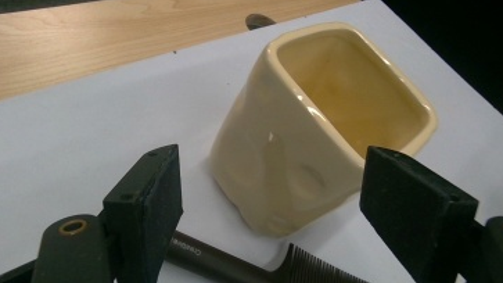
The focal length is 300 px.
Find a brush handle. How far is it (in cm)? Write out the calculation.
Position in the image: (193, 255)
Edges: (218, 280), (229, 255)
Apparent size = sqrt((229 - 218)^2 + (280 - 255)^2) = 27 px
Physical size: about 1.6 cm
Distance = focal length * physical size / apparent size = 300 * 1.6 / 27 = 17.8 cm
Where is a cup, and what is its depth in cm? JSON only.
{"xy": [327, 101], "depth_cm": 20.6}
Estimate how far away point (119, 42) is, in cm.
28.6
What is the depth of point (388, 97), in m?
0.176
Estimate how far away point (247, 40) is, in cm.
32.1
